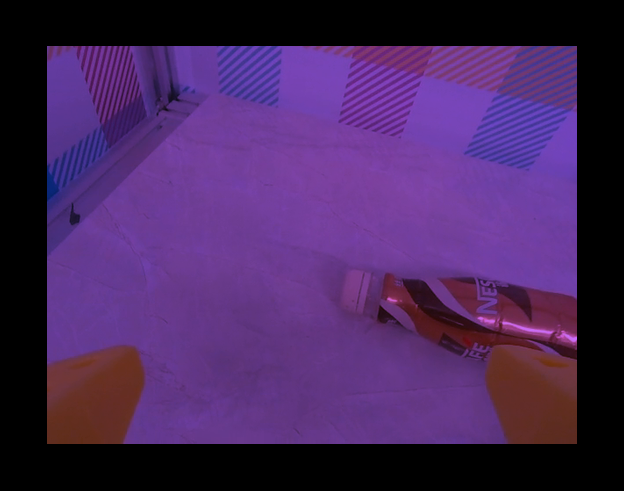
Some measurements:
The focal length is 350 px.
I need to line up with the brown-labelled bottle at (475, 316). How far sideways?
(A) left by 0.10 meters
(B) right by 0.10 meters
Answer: (B) right by 0.10 meters
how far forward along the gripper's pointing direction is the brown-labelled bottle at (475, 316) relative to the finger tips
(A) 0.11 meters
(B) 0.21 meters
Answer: (A) 0.11 meters
